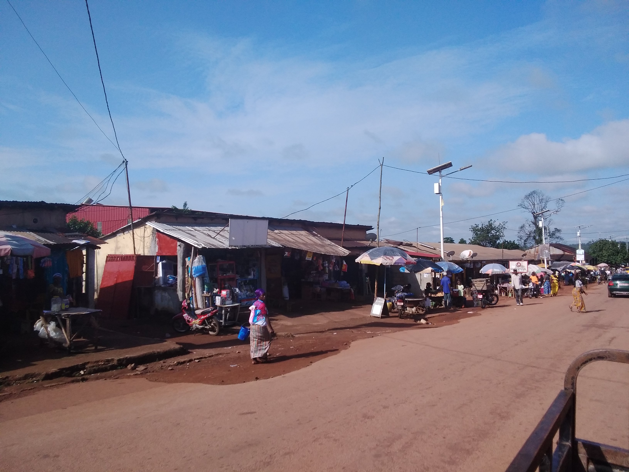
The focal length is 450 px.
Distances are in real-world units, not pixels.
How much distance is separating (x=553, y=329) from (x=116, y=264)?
15.2 m

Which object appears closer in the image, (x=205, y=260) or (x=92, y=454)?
(x=92, y=454)

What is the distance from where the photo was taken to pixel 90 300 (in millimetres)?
14219

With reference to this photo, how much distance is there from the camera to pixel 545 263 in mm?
38562

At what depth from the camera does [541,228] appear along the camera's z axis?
59.0 metres

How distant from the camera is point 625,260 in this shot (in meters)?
74.9

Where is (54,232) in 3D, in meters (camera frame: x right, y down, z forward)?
(-8.60, -0.12, 14.80)

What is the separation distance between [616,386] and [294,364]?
19.5ft

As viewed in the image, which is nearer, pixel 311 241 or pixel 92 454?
pixel 92 454

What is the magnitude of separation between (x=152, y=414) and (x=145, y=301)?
35.1 feet

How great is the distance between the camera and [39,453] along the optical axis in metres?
4.92

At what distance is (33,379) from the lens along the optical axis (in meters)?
8.30

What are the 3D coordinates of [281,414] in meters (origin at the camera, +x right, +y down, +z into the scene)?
(-0.45, 2.44, 6.10)

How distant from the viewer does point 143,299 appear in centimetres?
1625

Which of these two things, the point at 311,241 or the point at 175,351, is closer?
the point at 175,351

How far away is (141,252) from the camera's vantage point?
17.3 metres

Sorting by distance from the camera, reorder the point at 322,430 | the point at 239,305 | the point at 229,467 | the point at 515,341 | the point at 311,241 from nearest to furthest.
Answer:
the point at 229,467 < the point at 322,430 < the point at 515,341 < the point at 239,305 < the point at 311,241

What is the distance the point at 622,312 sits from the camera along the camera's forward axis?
1923cm

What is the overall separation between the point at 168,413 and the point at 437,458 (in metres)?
3.71

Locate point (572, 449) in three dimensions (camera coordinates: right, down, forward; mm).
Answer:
(1694, 1399, 2938)

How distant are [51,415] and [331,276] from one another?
1698 cm

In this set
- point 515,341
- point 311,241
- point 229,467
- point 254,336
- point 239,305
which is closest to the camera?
point 229,467

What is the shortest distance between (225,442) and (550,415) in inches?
146
